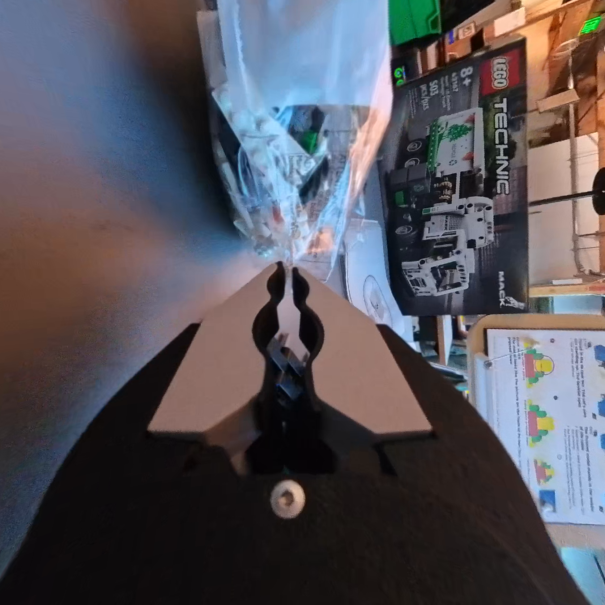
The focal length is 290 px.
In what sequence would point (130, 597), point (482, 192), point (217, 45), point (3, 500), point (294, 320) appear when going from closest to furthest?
1. point (130, 597)
2. point (3, 500)
3. point (217, 45)
4. point (294, 320)
5. point (482, 192)

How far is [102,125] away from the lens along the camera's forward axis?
109 millimetres

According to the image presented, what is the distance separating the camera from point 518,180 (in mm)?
403

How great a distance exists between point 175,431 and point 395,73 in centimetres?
66.3

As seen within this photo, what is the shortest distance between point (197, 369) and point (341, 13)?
12.8 cm

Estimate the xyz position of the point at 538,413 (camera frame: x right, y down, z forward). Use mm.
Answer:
(357, 168, 459)

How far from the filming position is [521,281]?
1.441 ft

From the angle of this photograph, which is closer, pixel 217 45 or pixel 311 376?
pixel 311 376

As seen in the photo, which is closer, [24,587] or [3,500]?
[24,587]

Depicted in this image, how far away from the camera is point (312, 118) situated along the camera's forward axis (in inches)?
4.50

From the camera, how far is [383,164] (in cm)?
46.6

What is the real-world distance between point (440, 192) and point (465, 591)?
49.0 cm

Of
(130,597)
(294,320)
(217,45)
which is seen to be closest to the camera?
(130,597)

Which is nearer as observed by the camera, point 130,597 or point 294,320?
point 130,597

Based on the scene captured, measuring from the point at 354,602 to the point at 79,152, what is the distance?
0.14m

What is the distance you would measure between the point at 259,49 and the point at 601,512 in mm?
696

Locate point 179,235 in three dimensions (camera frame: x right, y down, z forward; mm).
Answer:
(-60, -32, 138)

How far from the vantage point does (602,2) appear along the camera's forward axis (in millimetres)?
4791

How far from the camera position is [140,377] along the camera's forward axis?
76 millimetres

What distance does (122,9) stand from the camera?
0.385 ft

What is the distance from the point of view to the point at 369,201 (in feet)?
1.40

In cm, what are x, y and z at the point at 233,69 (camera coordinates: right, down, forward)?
(-2.5, -8.3, 10.1)

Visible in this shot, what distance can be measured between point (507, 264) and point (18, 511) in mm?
538
